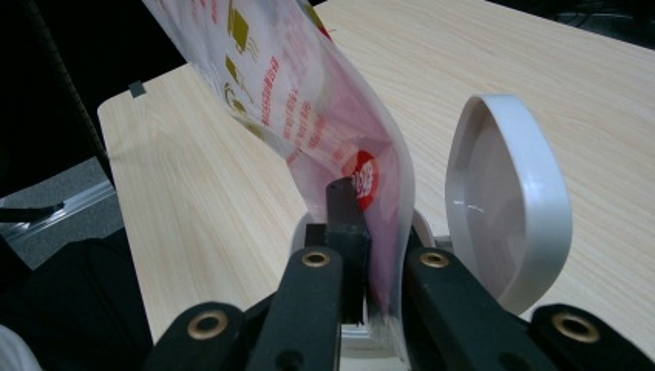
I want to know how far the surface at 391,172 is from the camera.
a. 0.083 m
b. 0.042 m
a

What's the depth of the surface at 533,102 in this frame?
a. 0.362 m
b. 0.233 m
a

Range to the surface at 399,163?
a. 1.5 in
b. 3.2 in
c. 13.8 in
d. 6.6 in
b

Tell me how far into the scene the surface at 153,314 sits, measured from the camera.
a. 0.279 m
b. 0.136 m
a

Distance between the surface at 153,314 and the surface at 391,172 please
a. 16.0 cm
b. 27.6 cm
b

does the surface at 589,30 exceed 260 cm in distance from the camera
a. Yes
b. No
b

